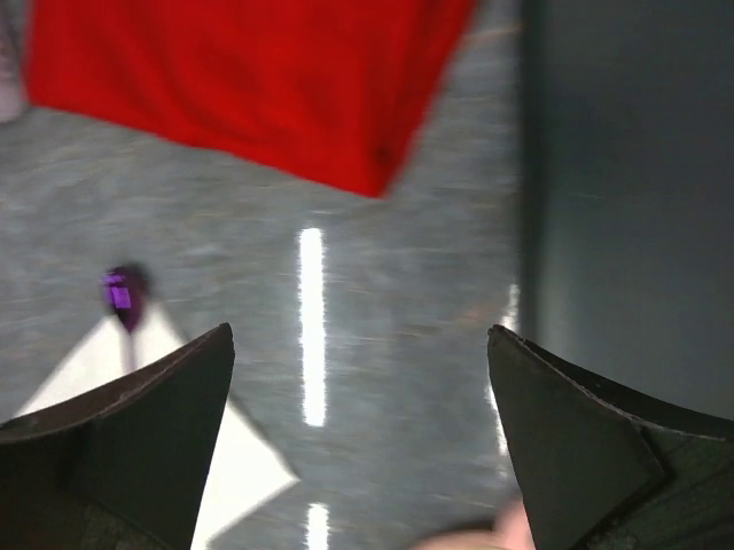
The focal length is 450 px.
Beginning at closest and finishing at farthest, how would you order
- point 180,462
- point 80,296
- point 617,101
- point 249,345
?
point 180,462 → point 617,101 → point 249,345 → point 80,296

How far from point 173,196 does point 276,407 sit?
0.591 feet

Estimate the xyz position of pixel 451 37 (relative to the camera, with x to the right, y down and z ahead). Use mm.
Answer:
(51, -141, 263)

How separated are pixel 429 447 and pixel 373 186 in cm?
19.0

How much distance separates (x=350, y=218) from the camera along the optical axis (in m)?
0.307

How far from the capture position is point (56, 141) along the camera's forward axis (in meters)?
0.354

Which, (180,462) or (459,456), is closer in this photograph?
(180,462)

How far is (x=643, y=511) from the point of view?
67 millimetres

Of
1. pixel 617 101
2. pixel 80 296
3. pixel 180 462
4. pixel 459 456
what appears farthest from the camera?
pixel 80 296

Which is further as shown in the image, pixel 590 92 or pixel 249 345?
pixel 249 345

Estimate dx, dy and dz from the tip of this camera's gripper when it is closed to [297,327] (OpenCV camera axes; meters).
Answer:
(-0.048, 0.017, 0.183)

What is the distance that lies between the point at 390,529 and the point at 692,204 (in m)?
0.306

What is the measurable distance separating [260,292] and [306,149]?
4.39 inches

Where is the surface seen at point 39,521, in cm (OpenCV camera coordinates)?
(-4.6, 3.5, 6.3)

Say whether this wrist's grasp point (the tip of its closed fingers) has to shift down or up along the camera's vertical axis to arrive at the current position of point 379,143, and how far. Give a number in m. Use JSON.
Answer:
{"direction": "up", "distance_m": 0.103}

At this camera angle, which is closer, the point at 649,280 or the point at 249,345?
the point at 649,280

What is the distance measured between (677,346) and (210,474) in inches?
14.18

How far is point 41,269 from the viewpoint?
383 millimetres

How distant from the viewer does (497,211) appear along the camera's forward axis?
28.2 cm

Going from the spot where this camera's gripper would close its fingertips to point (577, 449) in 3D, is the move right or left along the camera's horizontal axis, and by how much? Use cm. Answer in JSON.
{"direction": "right", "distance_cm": 4.4}

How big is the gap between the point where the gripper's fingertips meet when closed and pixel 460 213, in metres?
0.165

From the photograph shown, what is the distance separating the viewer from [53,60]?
31.5 cm

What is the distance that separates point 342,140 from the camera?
0.284m

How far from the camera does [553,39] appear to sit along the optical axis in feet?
0.840

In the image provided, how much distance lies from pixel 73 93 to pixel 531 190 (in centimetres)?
32.2

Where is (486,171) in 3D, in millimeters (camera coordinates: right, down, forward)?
(76, -65, 279)

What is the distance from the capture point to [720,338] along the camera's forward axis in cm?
26.4
